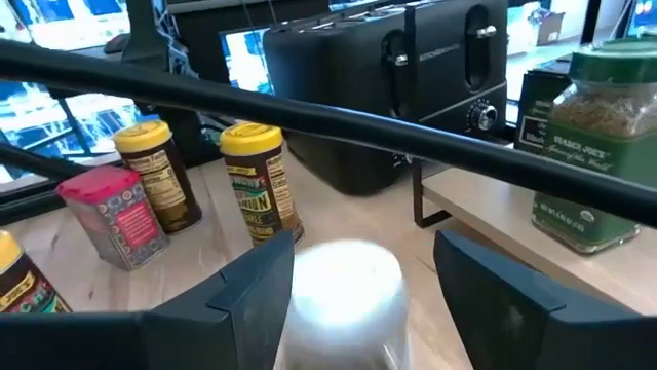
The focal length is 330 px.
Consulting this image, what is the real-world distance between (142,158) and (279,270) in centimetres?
27.7

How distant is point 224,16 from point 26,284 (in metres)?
0.725

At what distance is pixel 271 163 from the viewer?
262 millimetres

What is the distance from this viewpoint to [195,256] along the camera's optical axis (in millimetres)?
311

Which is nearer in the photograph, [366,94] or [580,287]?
[580,287]

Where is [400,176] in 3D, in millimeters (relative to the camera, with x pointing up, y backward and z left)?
(12, -374, -74)

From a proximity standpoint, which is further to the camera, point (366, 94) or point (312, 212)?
point (312, 212)

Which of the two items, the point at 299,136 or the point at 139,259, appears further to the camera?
the point at 299,136

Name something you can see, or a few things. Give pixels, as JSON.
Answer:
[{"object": "white-lidded clear jar", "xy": [344, 288]}, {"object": "white lid", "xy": [307, 272]}]

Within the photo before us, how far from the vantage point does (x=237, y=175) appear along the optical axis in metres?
0.264

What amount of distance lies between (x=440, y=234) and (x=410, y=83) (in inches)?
9.71

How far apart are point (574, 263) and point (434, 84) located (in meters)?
0.212

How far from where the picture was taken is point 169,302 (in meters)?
0.062

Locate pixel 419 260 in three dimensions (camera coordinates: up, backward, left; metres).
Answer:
(-0.058, -0.264, -0.067)

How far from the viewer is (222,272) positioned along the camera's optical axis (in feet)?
0.243

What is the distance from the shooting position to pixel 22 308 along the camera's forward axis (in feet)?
0.561

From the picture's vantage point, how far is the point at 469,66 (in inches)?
13.85

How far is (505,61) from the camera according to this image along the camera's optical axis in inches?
14.60
